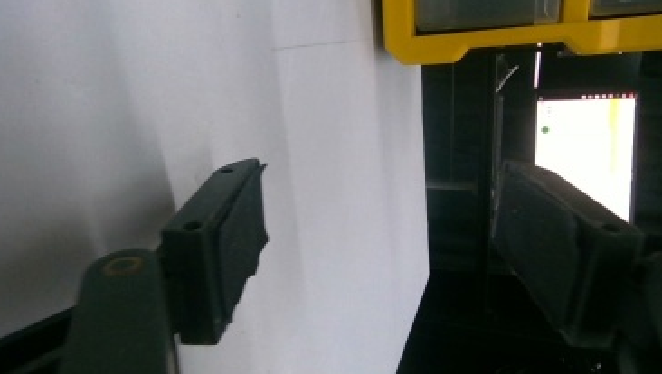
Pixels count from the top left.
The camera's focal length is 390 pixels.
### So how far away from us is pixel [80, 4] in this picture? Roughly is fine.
8 cm from the camera.

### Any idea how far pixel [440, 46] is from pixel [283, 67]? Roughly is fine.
About 12 cm apart.

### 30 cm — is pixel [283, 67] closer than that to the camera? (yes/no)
Yes.

